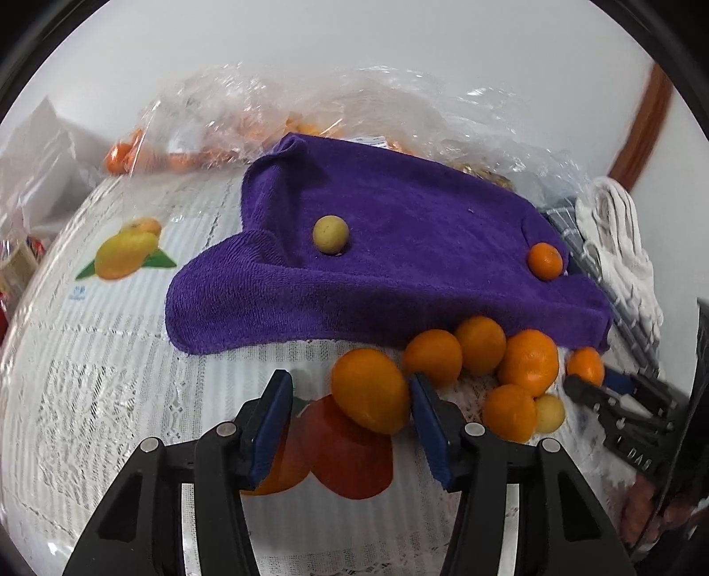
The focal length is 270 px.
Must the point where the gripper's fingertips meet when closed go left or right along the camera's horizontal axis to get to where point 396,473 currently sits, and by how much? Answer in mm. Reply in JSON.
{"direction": "right", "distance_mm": 22}

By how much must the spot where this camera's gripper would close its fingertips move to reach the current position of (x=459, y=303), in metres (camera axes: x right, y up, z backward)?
(0.058, 0.037, -0.006)

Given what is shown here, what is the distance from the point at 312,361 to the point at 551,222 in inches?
15.90

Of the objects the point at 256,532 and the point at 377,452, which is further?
the point at 377,452

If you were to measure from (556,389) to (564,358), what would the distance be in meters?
0.040

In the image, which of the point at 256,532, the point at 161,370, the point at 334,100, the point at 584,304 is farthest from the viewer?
the point at 334,100

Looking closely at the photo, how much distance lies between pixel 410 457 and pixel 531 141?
0.529 m

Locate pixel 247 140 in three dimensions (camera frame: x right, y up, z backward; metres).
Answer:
(-0.099, 0.161, -0.214)

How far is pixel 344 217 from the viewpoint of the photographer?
0.210 metres

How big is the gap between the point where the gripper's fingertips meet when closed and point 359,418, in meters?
0.027

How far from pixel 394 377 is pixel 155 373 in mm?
115

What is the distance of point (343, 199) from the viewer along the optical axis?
0.228 metres

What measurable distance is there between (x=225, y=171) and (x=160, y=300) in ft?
0.536

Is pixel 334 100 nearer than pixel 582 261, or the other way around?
pixel 334 100

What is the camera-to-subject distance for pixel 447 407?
8.7 cm

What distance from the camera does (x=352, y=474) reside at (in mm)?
103

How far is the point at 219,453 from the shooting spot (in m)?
0.062

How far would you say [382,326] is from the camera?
13.8cm

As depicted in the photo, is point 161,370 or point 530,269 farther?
point 530,269

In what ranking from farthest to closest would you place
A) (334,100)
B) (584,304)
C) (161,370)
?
(334,100)
(584,304)
(161,370)

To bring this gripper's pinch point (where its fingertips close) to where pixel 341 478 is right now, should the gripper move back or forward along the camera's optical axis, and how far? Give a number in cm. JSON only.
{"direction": "back", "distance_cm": 2.9}

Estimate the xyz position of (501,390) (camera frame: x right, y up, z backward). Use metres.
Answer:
(0.080, -0.044, -0.124)

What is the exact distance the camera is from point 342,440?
112 mm

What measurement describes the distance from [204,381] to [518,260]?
0.290 m

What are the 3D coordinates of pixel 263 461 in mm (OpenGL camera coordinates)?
(-27, -48, -72)

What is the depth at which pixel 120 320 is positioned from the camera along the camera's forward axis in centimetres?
11.6

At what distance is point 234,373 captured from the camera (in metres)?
0.119
